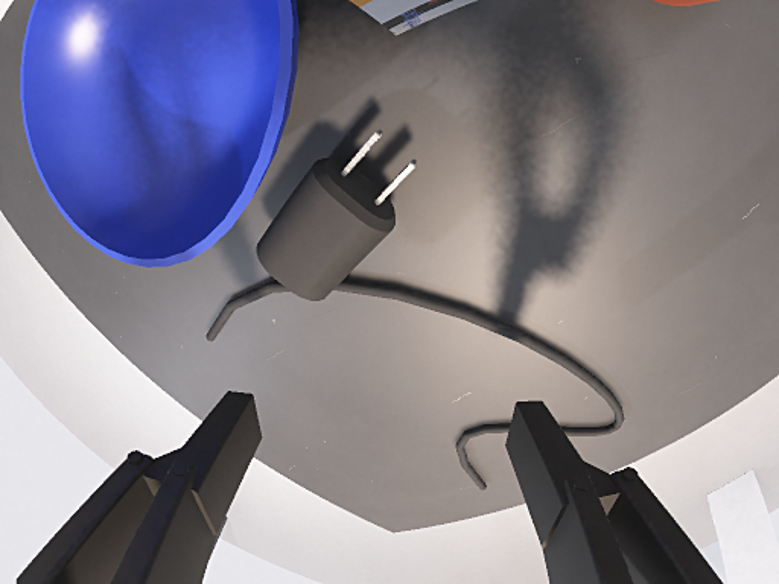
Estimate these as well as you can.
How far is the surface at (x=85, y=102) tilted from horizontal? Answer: approximately 42°
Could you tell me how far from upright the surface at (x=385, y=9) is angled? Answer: approximately 0°
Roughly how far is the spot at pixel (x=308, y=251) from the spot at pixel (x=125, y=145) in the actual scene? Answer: approximately 3.8 in
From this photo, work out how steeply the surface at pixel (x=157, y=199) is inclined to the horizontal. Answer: approximately 45°
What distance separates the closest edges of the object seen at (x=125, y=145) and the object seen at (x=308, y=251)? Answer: approximately 0.5 in
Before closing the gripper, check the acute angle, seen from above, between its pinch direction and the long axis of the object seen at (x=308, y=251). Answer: approximately 50°
